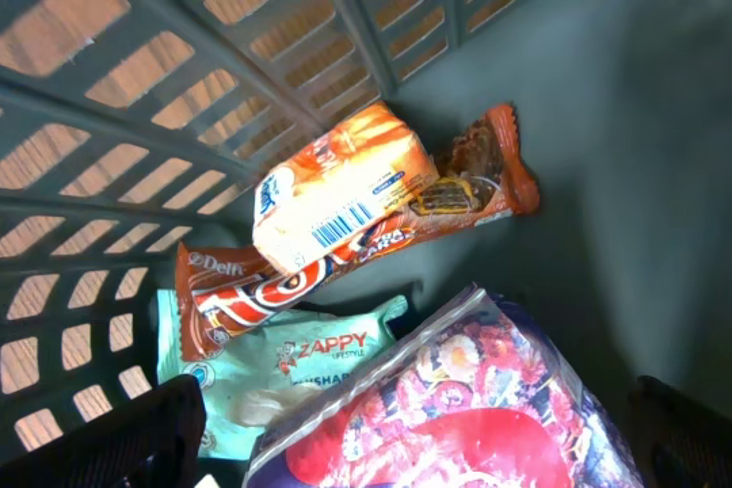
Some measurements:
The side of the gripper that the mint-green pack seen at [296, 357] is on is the left.
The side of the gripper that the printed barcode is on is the left.
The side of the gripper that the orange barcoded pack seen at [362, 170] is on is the left.
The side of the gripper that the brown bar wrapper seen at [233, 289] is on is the left.
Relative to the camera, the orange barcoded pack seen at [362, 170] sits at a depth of seven inches.
